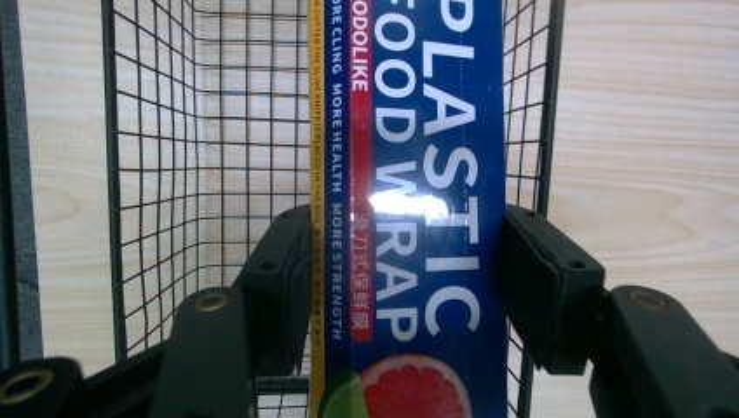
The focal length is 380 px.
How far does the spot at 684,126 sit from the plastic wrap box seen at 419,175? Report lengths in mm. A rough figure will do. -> Approximately 222 mm
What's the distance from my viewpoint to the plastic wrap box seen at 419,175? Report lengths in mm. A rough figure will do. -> Approximately 85 mm
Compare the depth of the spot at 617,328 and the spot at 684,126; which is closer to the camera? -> The spot at 617,328
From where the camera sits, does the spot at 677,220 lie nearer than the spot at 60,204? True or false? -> False
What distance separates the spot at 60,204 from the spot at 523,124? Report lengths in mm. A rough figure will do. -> Approximately 247 mm
